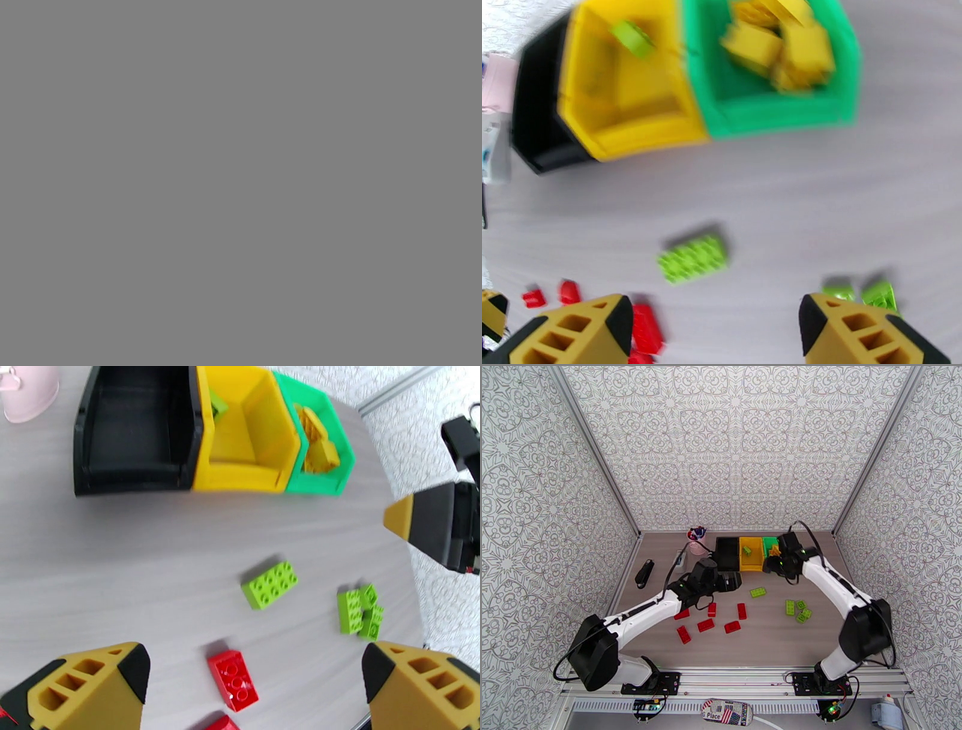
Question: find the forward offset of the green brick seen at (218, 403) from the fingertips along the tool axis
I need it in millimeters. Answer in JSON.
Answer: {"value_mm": 276}

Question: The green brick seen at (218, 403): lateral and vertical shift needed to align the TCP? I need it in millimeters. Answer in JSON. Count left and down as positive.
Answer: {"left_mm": 38, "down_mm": -112}

